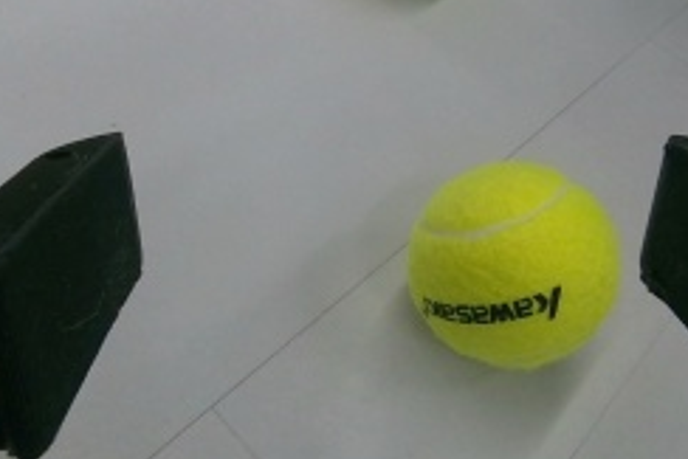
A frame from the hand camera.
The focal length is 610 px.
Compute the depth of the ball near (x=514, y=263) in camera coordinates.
approximately 6.7 in
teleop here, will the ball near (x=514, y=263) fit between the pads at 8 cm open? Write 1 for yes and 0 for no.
1
